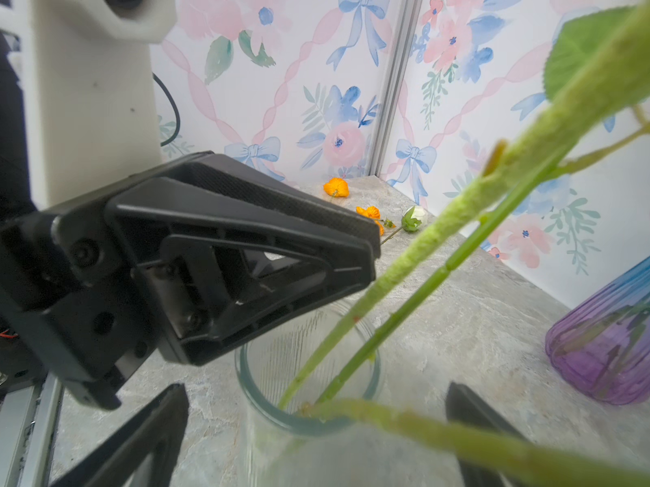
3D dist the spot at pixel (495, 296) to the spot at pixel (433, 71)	511 millimeters
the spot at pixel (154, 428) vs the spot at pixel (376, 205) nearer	the spot at pixel (154, 428)
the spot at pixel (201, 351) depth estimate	102 millimeters
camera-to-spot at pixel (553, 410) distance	335 millimeters
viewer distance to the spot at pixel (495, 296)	481 millimeters
